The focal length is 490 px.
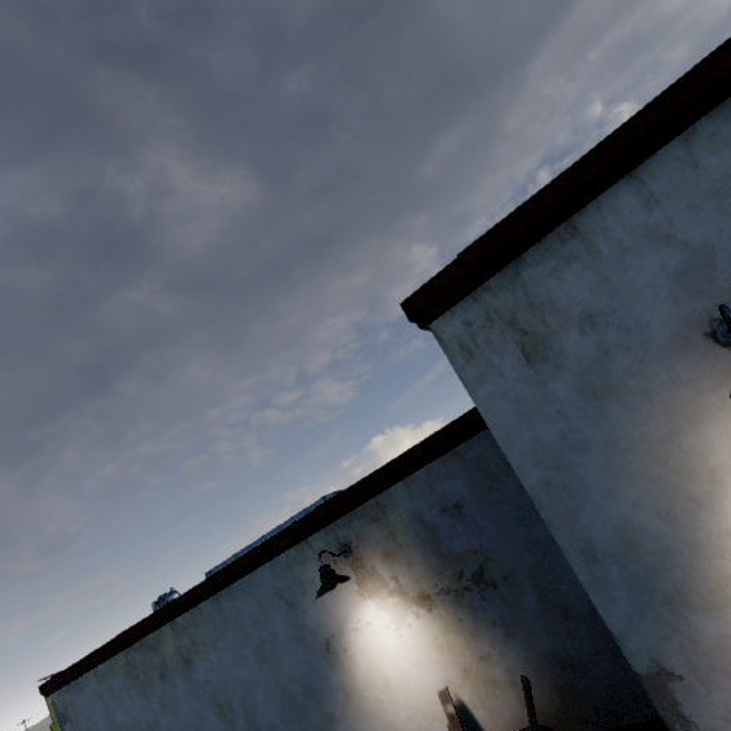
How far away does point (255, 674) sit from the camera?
7.00 meters

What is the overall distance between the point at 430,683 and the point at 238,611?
307 cm

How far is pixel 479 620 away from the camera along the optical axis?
17.2 ft

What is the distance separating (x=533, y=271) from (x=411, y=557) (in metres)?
3.76

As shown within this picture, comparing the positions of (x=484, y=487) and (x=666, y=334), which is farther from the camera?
(x=484, y=487)

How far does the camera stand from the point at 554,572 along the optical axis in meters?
4.83

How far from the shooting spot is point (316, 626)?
6.45 meters

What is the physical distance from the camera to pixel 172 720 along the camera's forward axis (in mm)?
7944

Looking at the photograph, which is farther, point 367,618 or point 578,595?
point 367,618

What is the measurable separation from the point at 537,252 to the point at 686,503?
1.93 meters

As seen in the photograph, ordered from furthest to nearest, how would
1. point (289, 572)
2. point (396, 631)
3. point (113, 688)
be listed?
point (113, 688), point (289, 572), point (396, 631)

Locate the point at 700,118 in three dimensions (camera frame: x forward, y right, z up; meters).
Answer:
(2.94, 2.06, 1.50)

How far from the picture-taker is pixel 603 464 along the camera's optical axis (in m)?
3.18

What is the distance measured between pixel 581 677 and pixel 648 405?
11.0ft

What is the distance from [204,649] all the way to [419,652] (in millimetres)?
3750

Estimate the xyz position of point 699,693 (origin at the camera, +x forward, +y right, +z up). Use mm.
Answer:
(2835, 2125, -2085)

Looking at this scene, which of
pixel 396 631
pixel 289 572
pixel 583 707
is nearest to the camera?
pixel 583 707

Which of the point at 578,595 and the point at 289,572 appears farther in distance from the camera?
the point at 289,572

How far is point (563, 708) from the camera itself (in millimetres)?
4740

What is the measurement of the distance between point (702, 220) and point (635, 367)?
0.97 metres

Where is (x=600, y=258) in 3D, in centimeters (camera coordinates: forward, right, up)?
(323, 159, 71)

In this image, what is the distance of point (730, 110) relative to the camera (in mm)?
2865

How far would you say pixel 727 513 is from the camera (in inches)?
110
